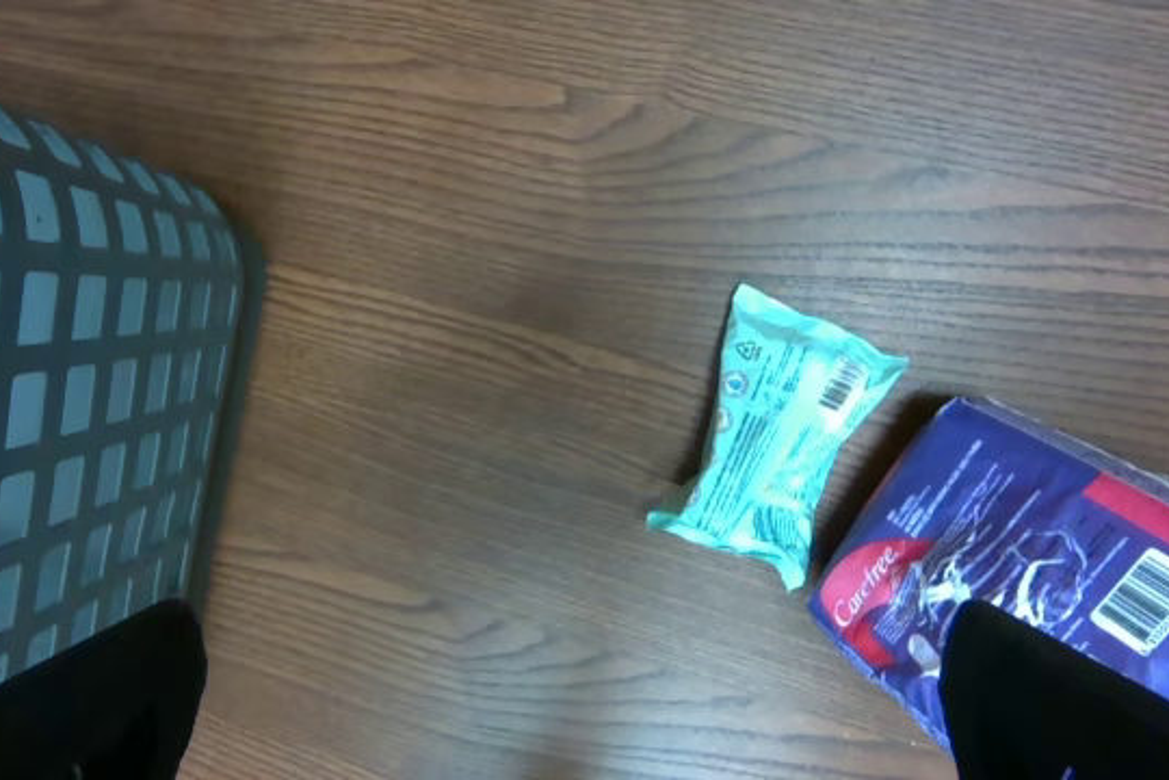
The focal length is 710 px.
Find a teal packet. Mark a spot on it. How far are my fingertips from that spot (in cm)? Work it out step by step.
Where the fingertips would meet: at (551, 642), depth: about 9.5 cm
Teal packet: at (808, 378), depth: about 32.6 cm
Ahead = object depth - fingertip depth = 32.6 - 9.5 = 23.1 cm
Right of the fingertips: about 11.7 cm
Down from the fingertips: about -4.1 cm
Total distance = sqrt(ahead^2 + right^2 + down^2) = sqrt(23.1^2 + 11.7^2 + (-4.1)^2) = 26.2 cm
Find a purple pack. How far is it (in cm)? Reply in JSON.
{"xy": [1016, 521], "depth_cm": 26.8}
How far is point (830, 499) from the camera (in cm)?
35.6
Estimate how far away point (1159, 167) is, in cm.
31.3
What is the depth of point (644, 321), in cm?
36.3
